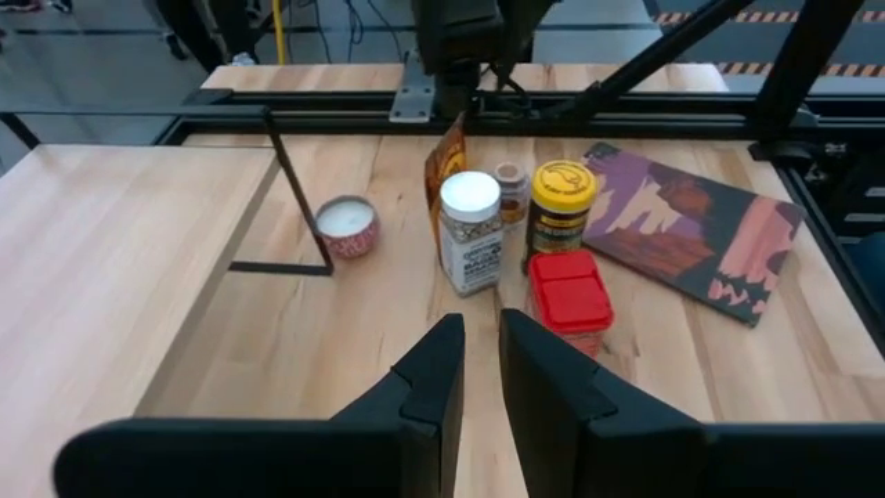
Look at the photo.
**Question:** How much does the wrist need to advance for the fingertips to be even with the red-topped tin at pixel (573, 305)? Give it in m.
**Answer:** 0.172m.

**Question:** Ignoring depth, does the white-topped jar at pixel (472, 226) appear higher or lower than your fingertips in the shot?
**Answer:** Higher.

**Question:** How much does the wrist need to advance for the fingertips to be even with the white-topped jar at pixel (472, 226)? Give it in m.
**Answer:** 0.231m.

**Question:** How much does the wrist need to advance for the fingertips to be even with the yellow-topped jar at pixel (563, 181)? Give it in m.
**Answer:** 0.238m.

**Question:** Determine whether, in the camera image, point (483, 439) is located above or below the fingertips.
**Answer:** Below.

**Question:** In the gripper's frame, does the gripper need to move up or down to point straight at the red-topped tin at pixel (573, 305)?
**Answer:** Down.

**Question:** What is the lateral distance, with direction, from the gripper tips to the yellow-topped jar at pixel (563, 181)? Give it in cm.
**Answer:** Right 7.7cm.

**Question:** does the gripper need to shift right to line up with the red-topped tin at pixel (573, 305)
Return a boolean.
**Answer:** True

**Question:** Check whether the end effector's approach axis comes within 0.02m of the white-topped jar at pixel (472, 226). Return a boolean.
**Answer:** False

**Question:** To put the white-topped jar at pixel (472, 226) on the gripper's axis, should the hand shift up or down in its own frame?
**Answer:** Down.

